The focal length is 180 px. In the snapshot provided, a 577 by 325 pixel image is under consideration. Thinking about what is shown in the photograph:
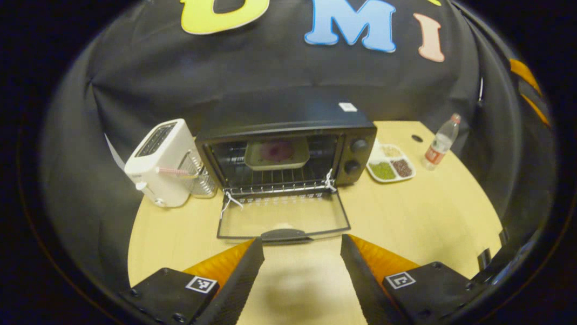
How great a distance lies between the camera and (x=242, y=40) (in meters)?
0.392

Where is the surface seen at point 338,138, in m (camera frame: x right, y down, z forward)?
(0.096, -0.052, 0.317)

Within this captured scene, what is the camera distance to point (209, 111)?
560 mm

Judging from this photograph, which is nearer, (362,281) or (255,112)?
(362,281)

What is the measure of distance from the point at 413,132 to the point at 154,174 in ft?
3.002

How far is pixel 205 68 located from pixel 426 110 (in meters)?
0.993

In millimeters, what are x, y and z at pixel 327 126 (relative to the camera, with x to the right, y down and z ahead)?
(71, -73, 300)

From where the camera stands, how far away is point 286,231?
332 mm

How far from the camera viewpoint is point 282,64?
47.3 centimetres

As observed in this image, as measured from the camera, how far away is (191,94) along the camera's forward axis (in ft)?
1.622

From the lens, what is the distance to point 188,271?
0.077 meters

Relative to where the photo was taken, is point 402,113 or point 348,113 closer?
point 348,113

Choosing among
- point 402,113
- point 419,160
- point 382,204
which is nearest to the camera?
point 382,204

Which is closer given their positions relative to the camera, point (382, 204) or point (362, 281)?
point (362, 281)

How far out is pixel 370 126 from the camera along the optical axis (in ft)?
0.989

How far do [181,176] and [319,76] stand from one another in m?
0.546

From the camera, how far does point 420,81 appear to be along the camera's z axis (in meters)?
0.513

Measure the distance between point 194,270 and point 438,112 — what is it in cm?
111.6

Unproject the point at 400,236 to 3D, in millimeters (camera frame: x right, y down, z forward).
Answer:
(252, 191, 297)

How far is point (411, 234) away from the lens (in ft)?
0.966

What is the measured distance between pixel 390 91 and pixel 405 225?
576mm

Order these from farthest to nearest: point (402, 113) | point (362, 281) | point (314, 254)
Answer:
point (402, 113) → point (314, 254) → point (362, 281)

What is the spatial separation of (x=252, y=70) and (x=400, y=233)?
0.663m
